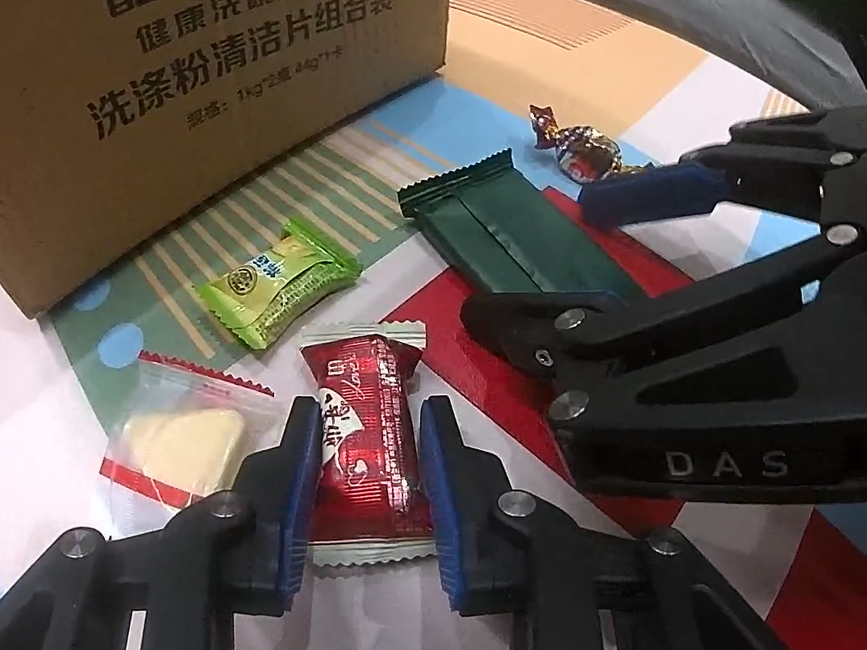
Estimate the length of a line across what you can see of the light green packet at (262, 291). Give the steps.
True size ≈ 4.4 cm
Edge pixels: (222, 322), (332, 240)
Size in the image = √((332 - 222)² + (322 - 240)²) = 137 px
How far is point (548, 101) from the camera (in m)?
0.236
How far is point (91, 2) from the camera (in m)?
0.105
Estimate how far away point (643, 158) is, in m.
0.205
